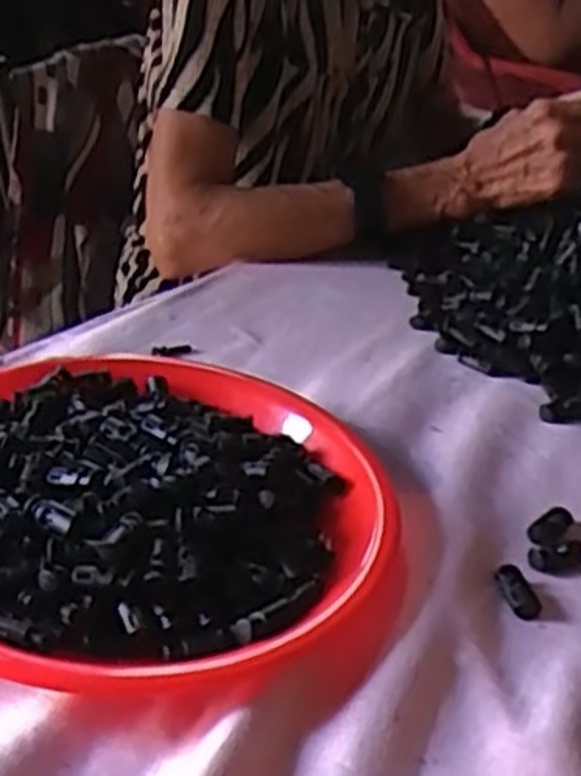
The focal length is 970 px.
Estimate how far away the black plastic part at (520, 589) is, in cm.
45.4
